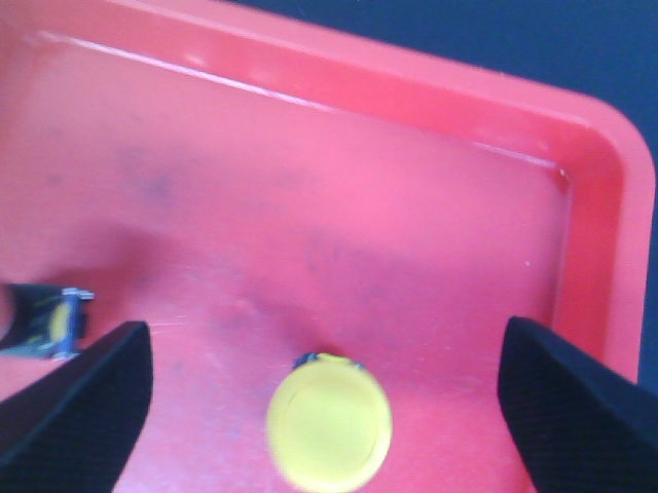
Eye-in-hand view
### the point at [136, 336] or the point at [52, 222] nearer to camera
the point at [136, 336]

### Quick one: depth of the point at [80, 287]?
236 millimetres

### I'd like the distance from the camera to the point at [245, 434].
225 millimetres

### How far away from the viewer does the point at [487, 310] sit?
246 millimetres

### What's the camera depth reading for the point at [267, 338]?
236 millimetres

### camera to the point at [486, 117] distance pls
253 millimetres

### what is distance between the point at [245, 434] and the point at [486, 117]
189 millimetres

